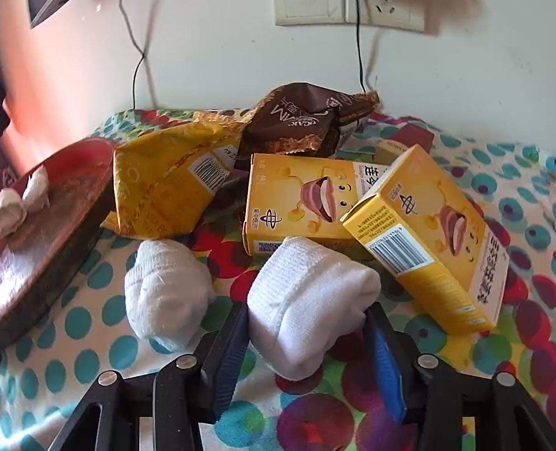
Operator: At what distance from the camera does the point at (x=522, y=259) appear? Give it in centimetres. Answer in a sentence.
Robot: That's 13.4 cm.
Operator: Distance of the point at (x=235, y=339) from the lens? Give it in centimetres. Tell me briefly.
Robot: 9.2 cm or so.
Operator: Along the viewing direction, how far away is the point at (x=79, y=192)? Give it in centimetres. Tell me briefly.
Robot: 28.3 cm.
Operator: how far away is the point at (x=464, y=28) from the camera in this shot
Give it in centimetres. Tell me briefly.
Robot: About 17.9 cm from the camera.
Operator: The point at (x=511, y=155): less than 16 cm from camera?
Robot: No.
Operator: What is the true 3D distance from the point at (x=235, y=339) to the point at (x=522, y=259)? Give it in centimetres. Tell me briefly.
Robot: About 18.7 cm, straight-line.
